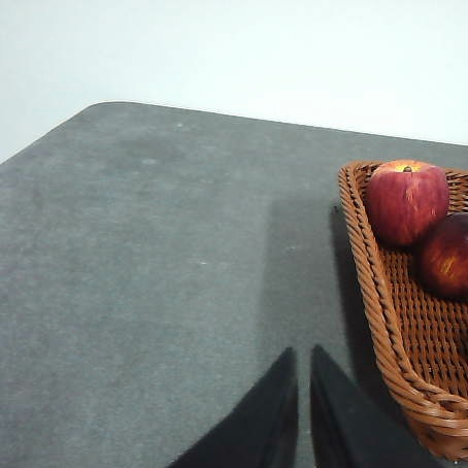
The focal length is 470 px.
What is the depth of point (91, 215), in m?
0.407
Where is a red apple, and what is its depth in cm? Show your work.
Pixel: (407, 196)
Edge pixels: (407, 160), (407, 245)
Apparent size = 245 − 160 = 85 px
Real size ≈ 7.3 cm
Depth = focal length × real size ÷ apparent size = 470 × 7.3 ÷ 85 = 40.4 cm
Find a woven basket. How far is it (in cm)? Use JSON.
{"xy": [419, 330], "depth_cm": 31.6}
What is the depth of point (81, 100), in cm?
69.2
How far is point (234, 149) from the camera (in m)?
0.587
